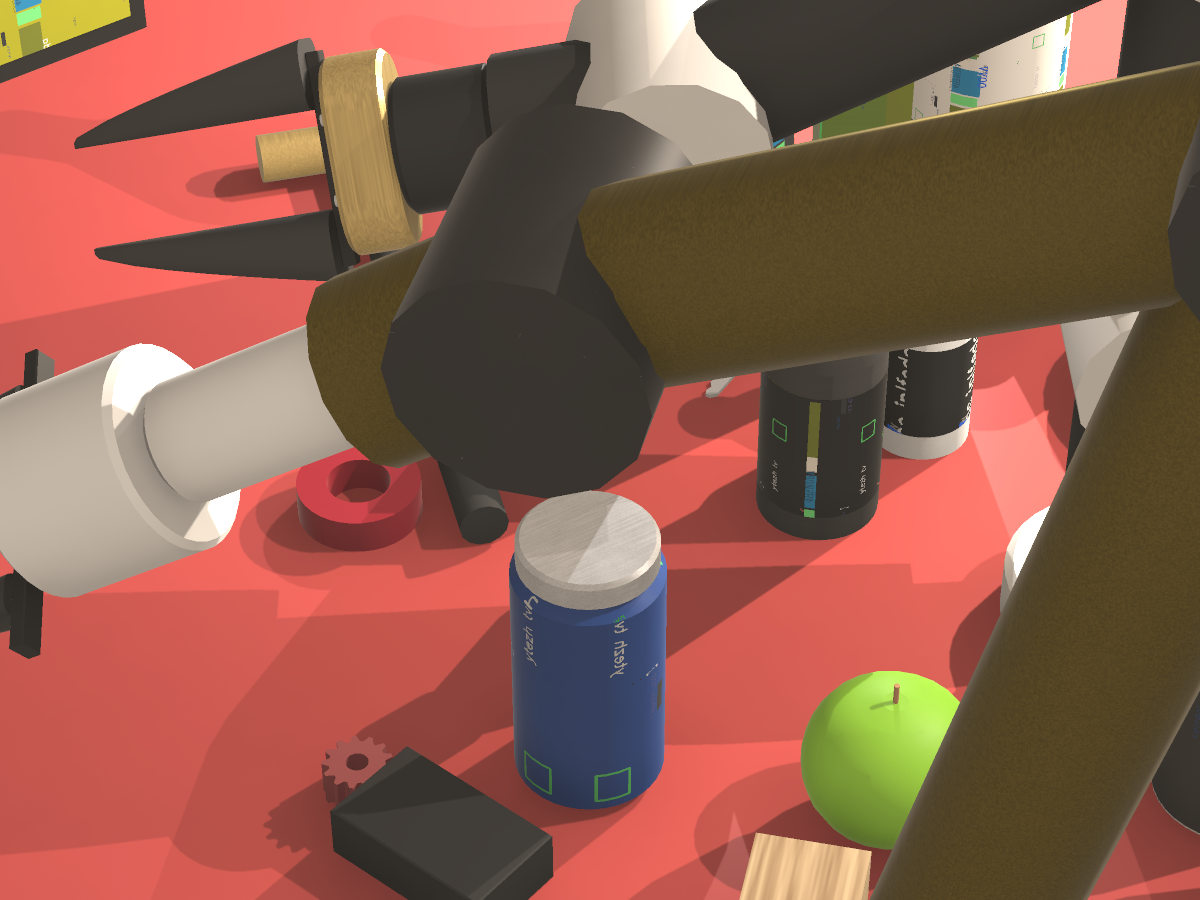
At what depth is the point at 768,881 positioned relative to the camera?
135.0cm

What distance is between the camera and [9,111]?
1.86 m

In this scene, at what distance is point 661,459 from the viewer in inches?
64.06

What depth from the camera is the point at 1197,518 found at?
34.42 inches

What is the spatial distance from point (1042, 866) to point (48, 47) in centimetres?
89.5

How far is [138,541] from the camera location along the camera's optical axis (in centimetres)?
100.8

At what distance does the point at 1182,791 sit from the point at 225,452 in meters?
0.59

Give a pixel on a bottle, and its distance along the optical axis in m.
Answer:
[821,446], 1.541 m

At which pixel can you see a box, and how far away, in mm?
(439,836), 1398 mm

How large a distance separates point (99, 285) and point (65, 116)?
162 millimetres

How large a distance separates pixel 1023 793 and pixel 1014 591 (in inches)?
2.47

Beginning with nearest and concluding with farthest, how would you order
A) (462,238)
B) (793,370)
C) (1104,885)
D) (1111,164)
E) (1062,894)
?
1. (1111,164)
2. (462,238)
3. (1062,894)
4. (1104,885)
5. (793,370)

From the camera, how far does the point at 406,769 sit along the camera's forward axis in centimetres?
142.8

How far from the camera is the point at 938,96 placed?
1750 mm

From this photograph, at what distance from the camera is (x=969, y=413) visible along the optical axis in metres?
1.63

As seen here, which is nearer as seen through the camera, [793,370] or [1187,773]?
[1187,773]

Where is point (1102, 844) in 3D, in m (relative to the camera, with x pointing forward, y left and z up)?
(0.984, -0.155, -0.122)

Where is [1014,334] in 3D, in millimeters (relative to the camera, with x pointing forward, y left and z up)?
(1702, -221, 62)

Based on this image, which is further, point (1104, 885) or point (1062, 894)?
point (1104, 885)
